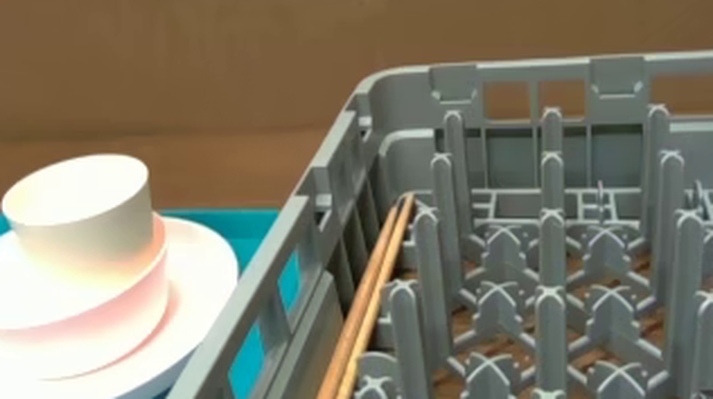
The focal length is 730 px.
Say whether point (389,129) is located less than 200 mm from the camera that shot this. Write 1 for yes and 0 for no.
0
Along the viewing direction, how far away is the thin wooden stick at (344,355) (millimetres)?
343 mm
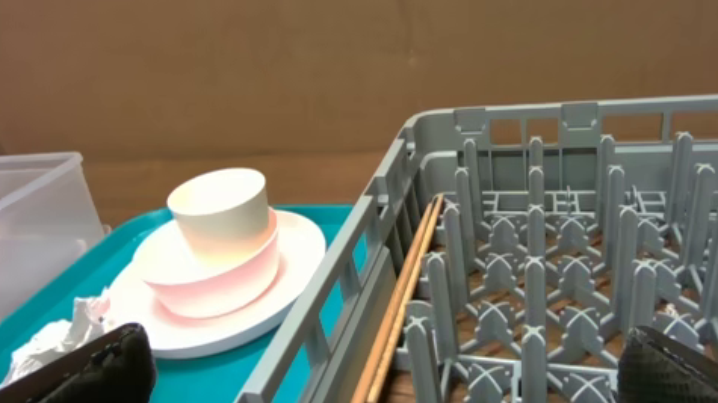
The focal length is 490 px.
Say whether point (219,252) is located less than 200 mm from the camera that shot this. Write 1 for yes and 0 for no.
0
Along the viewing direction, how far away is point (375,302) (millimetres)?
325 mm
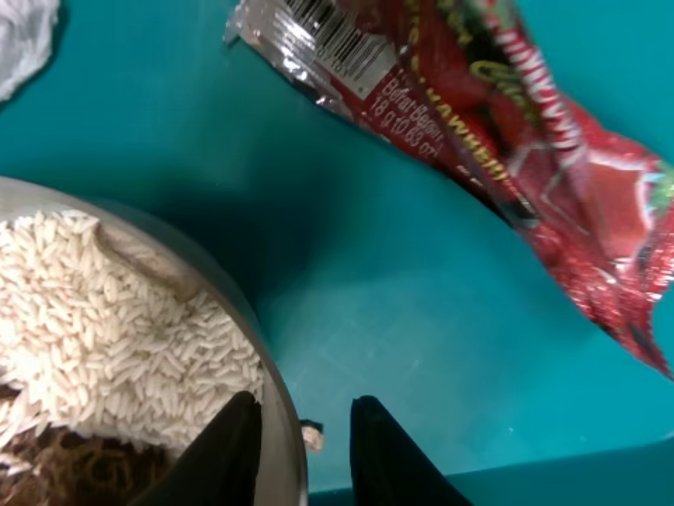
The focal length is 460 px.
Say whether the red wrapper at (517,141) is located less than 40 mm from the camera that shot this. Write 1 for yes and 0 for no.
0
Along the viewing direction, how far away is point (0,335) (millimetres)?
108 mm
